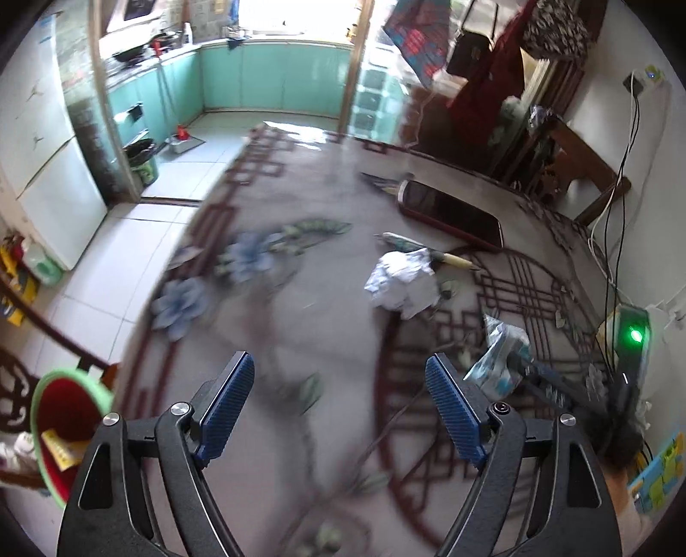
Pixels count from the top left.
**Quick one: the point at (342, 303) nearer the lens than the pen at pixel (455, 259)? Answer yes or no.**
yes

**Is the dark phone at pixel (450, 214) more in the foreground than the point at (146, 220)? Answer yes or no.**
yes

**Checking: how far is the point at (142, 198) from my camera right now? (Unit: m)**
about 1.263 m

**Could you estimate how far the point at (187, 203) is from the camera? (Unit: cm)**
about 127.7 cm

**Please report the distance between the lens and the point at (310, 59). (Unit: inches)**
about 62.6 in

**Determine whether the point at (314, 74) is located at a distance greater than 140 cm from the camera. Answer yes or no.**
yes

